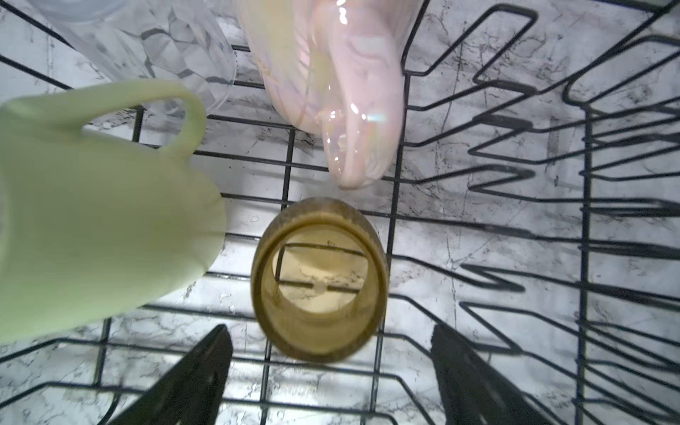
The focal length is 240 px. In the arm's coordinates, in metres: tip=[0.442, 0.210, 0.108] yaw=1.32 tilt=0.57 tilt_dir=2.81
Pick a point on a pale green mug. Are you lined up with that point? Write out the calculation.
Pale green mug: at (114, 217)
Going straight down, the gripper lands at: (327, 339)
Error right in the picture ~ -0.074 m
Error up in the picture ~ 0.045 m
Picture right, in the arm's axes = (cos(yaw), sin(yaw)) = (cos(1.32), sin(1.32)) = (0.248, 0.969)
Picture up, in the arm's axes = (-sin(yaw), cos(yaw)) = (-0.969, 0.248)
Move = error right * picture right + error up * picture up = -0.074 * (0.248, 0.969) + 0.045 * (-0.969, 0.248) = (-0.062, -0.061) m
Target = tip + move = (0.442, 0.210) + (-0.062, -0.061) = (0.380, 0.149) m
Length of the move = sqrt((-0.062)**2 + (-0.061)**2) = 0.087 m
Lined up (within 0.02 m)? 0.087 >= 0.02, so no
